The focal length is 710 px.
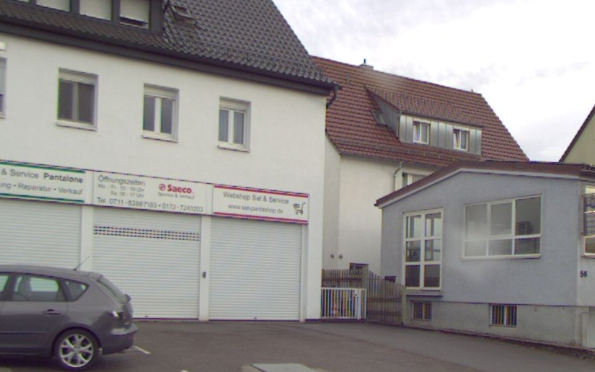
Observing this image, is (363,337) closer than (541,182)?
Yes

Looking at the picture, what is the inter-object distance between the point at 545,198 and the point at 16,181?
45.5 feet

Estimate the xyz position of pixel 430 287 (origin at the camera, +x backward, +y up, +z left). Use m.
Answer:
(-23.54, -3.26, -4.47)

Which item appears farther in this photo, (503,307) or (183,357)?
(503,307)

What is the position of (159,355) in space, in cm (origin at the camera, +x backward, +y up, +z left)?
(-1162, -269, 228)

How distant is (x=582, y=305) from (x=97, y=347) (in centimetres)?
1323

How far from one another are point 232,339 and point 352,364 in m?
3.10

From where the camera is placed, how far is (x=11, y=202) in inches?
678

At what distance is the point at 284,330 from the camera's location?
1538 cm

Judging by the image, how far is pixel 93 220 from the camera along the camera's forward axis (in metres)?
18.1

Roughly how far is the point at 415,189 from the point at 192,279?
30.9 feet

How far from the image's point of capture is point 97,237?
59.4 ft

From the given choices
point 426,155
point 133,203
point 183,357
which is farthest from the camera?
point 426,155

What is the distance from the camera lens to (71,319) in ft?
34.4

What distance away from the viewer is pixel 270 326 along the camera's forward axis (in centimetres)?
1646

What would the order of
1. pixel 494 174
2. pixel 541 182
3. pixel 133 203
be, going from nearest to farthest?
pixel 133 203 < pixel 541 182 < pixel 494 174

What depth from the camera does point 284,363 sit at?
36.2ft

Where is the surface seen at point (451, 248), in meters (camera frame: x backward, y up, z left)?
(-23.12, -1.96, -5.04)

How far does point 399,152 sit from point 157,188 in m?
14.5

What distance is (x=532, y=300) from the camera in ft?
65.1

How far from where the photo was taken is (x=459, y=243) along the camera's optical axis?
74.9 feet

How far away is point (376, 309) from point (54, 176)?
32.2ft

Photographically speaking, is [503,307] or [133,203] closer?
[133,203]
